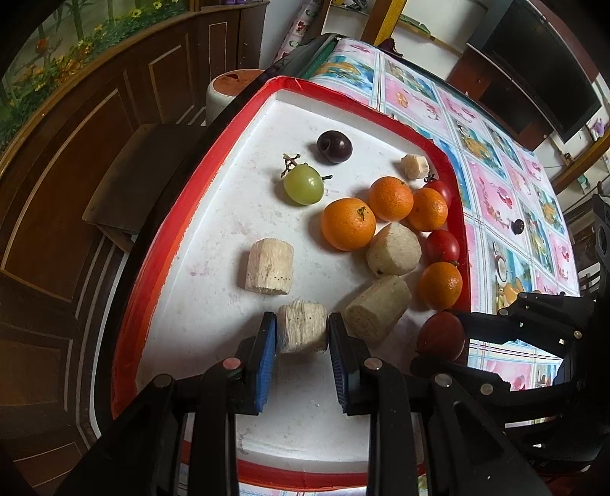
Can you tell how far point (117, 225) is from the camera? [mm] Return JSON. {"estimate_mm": 403}
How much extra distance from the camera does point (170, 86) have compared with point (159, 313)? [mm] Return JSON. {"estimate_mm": 603}
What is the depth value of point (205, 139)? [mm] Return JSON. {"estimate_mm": 186}
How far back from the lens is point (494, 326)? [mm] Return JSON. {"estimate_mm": 103}
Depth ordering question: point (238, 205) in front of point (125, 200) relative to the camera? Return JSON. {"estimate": true}
